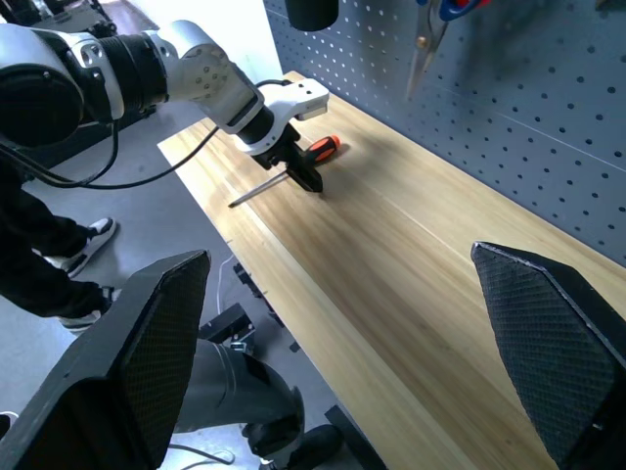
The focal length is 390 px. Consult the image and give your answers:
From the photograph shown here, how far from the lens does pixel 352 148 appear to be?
1.842 ft

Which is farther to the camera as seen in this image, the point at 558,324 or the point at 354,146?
the point at 354,146

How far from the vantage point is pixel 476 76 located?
0.40 m

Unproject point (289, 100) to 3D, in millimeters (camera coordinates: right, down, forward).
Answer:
(-21, -153, 440)

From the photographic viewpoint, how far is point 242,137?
435mm

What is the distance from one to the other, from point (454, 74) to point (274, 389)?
467 mm

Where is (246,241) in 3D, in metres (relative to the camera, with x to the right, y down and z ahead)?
(-0.079, 0.010, 0.502)

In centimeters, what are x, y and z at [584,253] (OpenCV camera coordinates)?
(27.4, 1.9, 37.5)

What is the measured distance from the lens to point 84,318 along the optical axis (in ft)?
4.05

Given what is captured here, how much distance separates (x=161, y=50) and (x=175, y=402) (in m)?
0.31

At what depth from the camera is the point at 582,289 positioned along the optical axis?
0.231 ft

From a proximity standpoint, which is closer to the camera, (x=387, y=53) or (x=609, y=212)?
(x=609, y=212)

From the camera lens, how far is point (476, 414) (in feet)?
1.05

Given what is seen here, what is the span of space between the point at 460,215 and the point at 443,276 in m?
0.08

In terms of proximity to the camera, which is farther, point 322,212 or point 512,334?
point 322,212

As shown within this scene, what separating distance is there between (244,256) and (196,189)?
165mm

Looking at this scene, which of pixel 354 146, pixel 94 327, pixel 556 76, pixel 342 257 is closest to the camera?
pixel 94 327

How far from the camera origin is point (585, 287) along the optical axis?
71 millimetres

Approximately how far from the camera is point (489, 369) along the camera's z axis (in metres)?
0.34

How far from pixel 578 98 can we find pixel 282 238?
33.4cm

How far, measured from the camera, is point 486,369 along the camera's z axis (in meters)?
0.34

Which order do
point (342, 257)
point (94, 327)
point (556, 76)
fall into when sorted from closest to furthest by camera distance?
point (94, 327), point (556, 76), point (342, 257)

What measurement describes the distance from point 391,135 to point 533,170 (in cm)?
20.3
